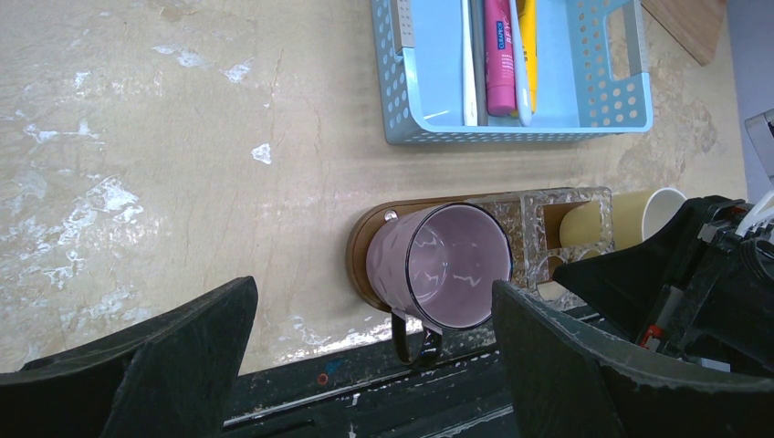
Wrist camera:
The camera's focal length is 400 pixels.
fingertips to the pink tube @ (498, 43) along approach axis: 33 cm
the yellow tube @ (530, 25) side-to-side offset: right: 15 cm
left or right the light-blue basket @ (592, 105): right
the pink tube @ (498, 43) sideways correction: right: 12 cm
